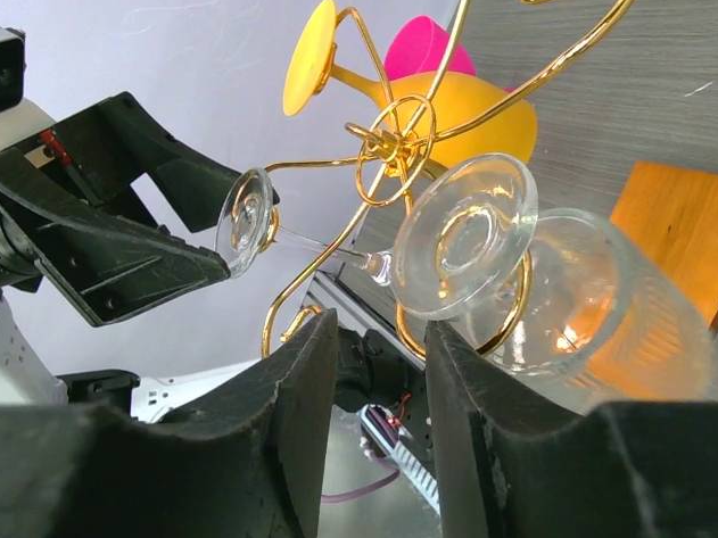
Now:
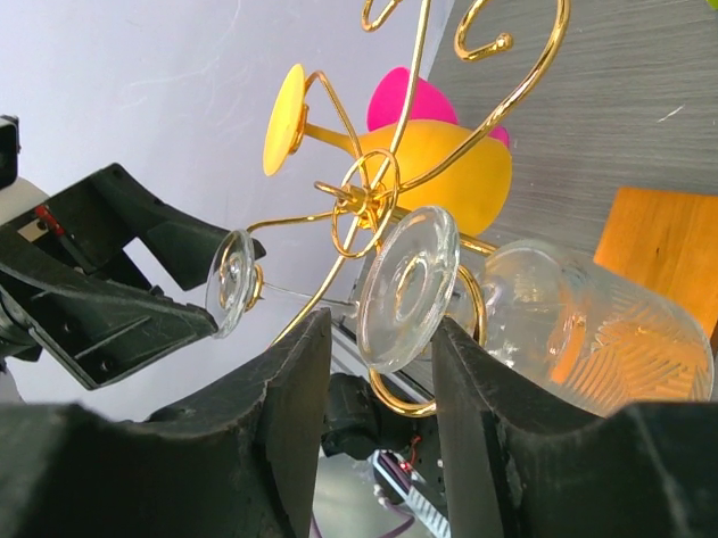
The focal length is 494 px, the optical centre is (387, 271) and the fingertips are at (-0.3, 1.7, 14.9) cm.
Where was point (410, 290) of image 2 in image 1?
[461, 240]
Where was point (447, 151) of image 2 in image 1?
[485, 104]
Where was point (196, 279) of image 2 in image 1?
[205, 221]
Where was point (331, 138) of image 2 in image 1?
[356, 82]
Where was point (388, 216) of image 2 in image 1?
[421, 165]
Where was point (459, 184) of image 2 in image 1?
[482, 143]
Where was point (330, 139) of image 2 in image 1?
[354, 83]
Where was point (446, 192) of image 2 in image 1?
[469, 150]
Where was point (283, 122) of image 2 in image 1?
[308, 60]
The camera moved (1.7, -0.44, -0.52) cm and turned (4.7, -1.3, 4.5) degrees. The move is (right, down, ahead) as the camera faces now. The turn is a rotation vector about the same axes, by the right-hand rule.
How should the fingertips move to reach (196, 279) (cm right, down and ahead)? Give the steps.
Match in image 1: (205, 221)
Lens distortion: small
Corrected for the turn = (205, 221) rotated by (-4.7, 1.3, -4.5) degrees = (217, 276)
Parallax in x = 217 − 196 = 21 px
Pixels from centre = 217 − 387 = -170 px
Depth = (focal length × move right − pixels from centre × move ahead) ÷ parallax = (494 × 1.7 − (-170) × (-0.52)) ÷ 21 = (839.8 − 88.4) ÷ 21 = 751.4 ÷ 21 = 35.8 cm
Right of the camera = (x − centre x) × depth ÷ focal length = (196 − 387) × 35.8 ÷ 494 = -13.8 cm
Down from the camera = (y − centre y) × depth ÷ focal length = (279 − 271) × 35.8 ÷ 494 = 0.6 cm
From the fingertips = (right, down, depth) − fingertips = (-13.8, 0.6, 35.8) − (-0.3, 1.7, 14.9) = (-13.5, -1.1, 20.9) cm
Between the fingers? no
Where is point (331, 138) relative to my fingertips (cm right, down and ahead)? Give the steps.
Match in image 1: (356, 82)
Lens distortion: small
Corrected for the turn = (356, 82) rotated by (-4.7, 1.3, -4.5) degrees = (355, 130)
Parallax in x = 355 − 331 = 24 px
Pixels from centre = 355 − 387 = -32 px
Depth = (focal length × move right − pixels from centre × move ahead) ÷ parallax = (494 × 1.7 − (-32) × (-0.52)) ÷ 24 = (839.8 − 16.64) ÷ 24 = 823.16 ÷ 24 = 34.3 cm
Right of the camera = (x − centre x) × depth ÷ focal length = (331 − 387) × 34.3 ÷ 494 = -3.9 cm
Down from the camera = (y − centre y) × depth ÷ focal length = (138 − 271) × 34.3 ÷ 494 = -9.2 cm
From the fingertips = (right, down, depth) − fingertips = (-3.9, -9.2, 34.3) − (-0.3, 1.7, 14.9) = (-3.6, -10.9, 19.4) cm
Between the fingers? no
